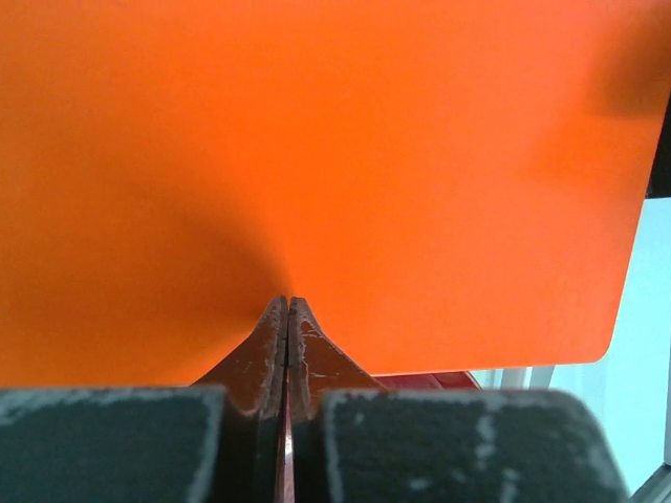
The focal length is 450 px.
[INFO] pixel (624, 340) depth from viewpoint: 0.519 metres
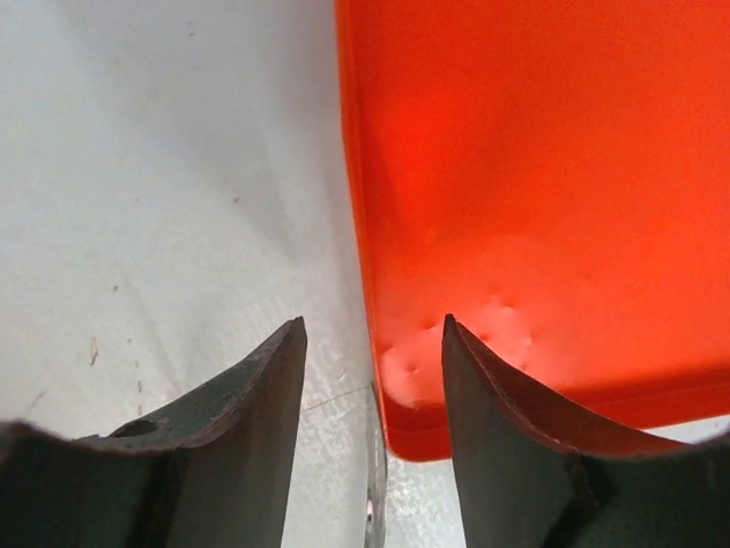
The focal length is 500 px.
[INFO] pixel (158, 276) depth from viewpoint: 0.158 metres
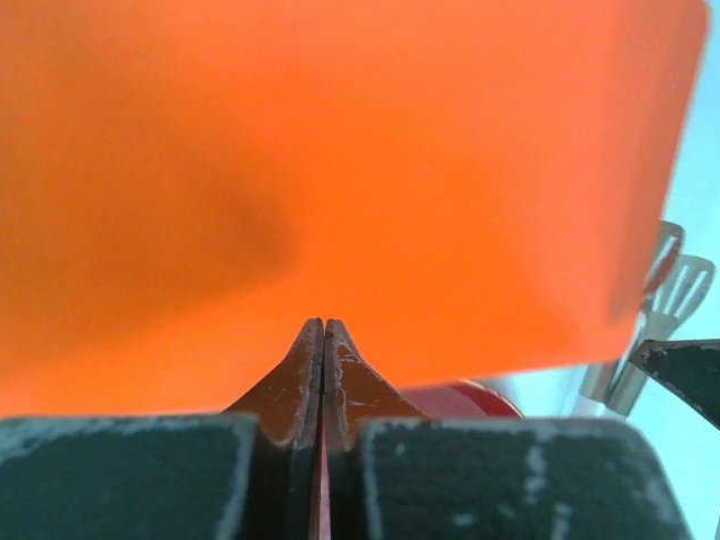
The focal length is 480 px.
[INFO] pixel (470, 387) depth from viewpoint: 0.308 metres
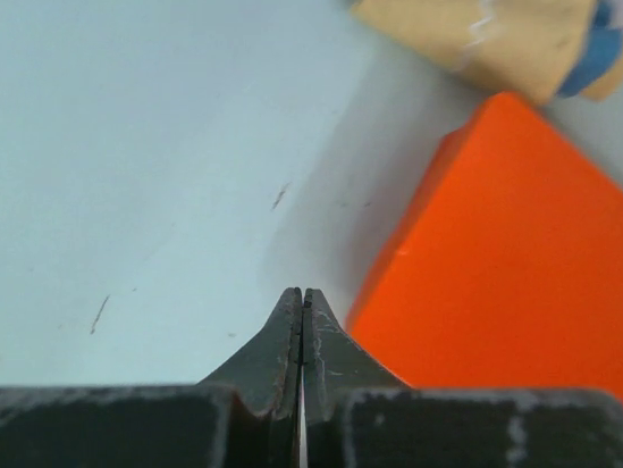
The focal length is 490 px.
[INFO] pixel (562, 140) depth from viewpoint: 0.343 metres
